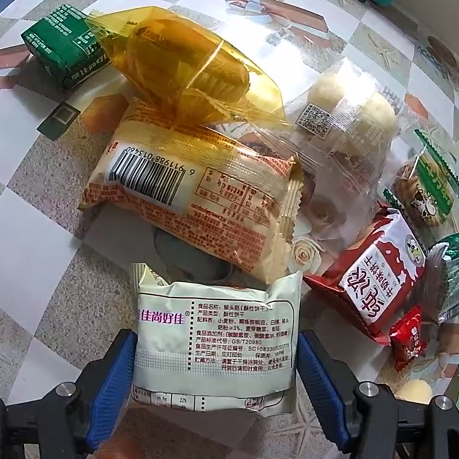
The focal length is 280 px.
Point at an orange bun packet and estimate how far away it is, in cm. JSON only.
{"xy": [193, 194], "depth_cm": 11.5}
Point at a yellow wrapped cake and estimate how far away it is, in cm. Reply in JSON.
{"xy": [188, 70], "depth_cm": 10.0}
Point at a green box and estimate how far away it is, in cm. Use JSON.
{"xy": [64, 51], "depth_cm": 11.5}
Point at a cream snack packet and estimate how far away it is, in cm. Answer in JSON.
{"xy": [215, 340], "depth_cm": 10.4}
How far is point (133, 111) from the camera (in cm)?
12.2
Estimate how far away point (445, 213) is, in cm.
14.6
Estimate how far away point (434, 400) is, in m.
0.06
